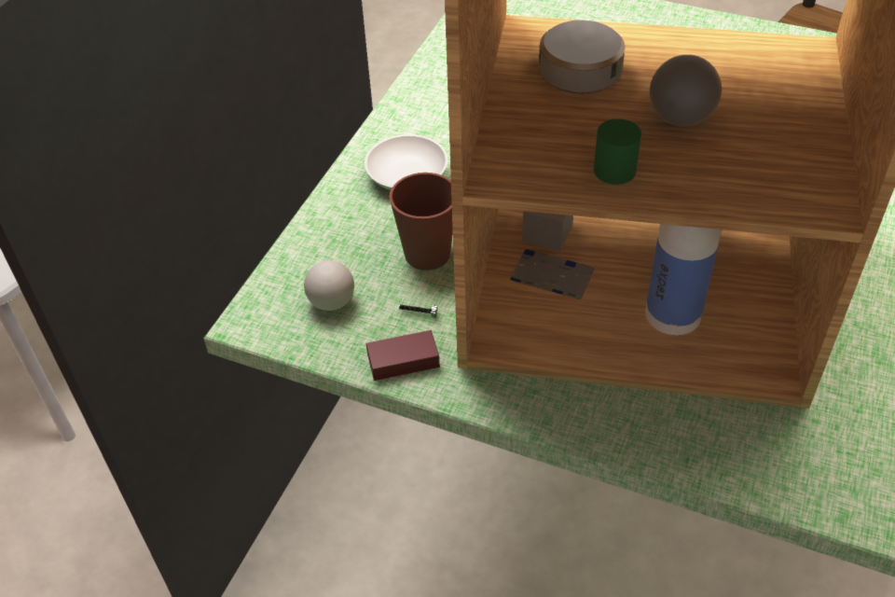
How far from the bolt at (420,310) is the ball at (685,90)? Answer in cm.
38.9
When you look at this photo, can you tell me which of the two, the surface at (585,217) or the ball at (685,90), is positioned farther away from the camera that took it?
surface at (585,217)
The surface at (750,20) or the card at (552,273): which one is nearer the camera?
card at (552,273)
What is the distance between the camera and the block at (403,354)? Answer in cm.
110.3
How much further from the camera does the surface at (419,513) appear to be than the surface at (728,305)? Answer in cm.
91.6
